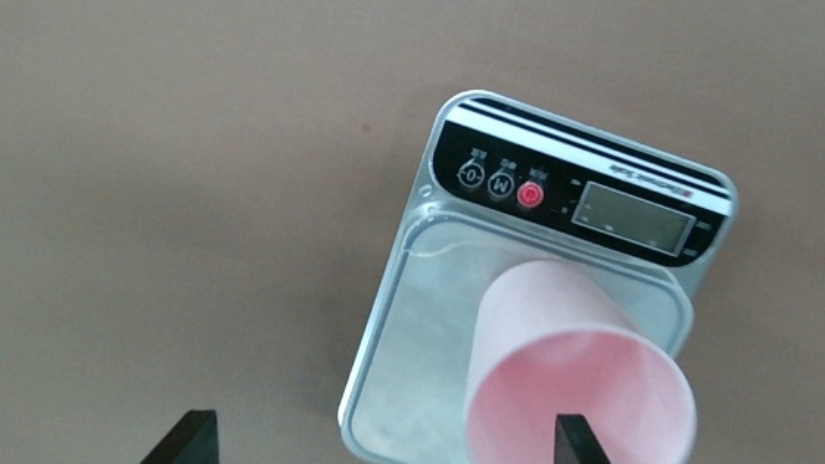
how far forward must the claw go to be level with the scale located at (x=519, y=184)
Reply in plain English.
To be level with the scale located at (x=519, y=184), the gripper must still advance 10.2 centimeters.
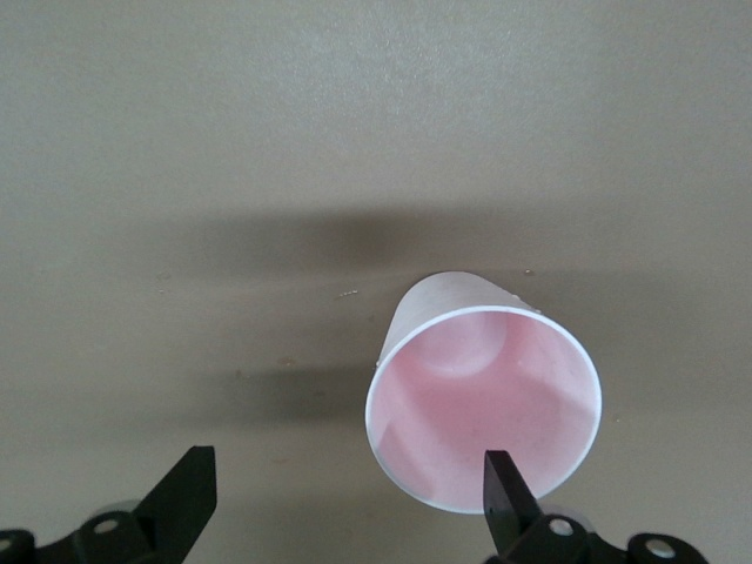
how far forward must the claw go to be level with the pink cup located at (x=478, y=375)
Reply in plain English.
To be level with the pink cup located at (x=478, y=375), the gripper must still advance 6.5 centimeters.
